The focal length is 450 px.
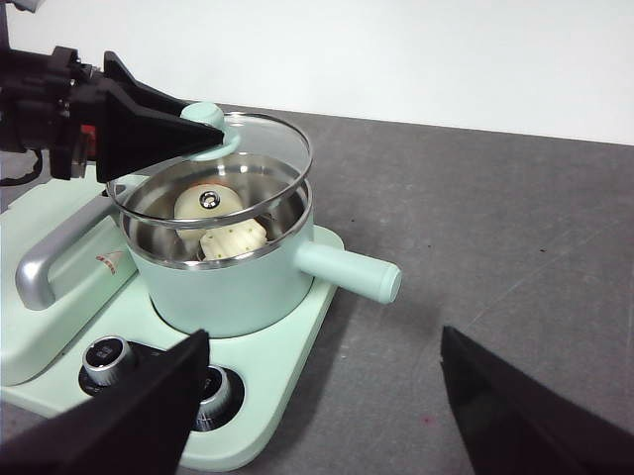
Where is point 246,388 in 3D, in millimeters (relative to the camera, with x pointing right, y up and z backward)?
(-59, -115, -336)

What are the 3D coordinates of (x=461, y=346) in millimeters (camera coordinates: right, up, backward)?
(32, -26, -106)

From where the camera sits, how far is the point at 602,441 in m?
0.07

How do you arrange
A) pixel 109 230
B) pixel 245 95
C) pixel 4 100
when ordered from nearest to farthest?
pixel 4 100
pixel 109 230
pixel 245 95

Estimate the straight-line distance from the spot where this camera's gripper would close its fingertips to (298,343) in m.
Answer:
0.25

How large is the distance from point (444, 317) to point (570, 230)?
22.3 cm

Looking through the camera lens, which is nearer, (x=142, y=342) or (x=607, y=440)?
(x=607, y=440)

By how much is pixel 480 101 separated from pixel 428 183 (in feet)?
0.67

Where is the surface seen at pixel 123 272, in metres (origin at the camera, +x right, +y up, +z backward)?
(-0.186, -0.034, -0.415)

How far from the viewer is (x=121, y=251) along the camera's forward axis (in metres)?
0.41

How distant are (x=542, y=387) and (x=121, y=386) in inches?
3.30

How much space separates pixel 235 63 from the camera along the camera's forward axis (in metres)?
0.83

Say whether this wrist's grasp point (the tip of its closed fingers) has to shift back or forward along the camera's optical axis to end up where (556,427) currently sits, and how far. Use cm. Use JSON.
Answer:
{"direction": "back", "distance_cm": 4.9}

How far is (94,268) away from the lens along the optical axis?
1.286ft

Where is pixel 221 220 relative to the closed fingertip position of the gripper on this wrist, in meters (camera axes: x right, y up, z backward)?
(-0.077, 0.041, -0.203)

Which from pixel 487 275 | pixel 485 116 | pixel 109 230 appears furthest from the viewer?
pixel 485 116

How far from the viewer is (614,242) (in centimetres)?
52.7

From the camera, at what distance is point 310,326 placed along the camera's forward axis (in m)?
0.38

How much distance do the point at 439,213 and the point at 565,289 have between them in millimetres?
174

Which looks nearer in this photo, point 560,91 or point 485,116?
point 560,91

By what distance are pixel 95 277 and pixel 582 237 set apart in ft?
1.74

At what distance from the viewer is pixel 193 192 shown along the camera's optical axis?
385 mm

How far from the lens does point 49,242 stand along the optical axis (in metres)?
0.36

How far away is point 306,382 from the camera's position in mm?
401

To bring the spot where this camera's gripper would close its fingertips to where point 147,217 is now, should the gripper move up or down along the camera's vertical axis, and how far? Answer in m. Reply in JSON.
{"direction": "up", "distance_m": 0.043}

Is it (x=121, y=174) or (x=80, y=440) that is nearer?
(x=80, y=440)
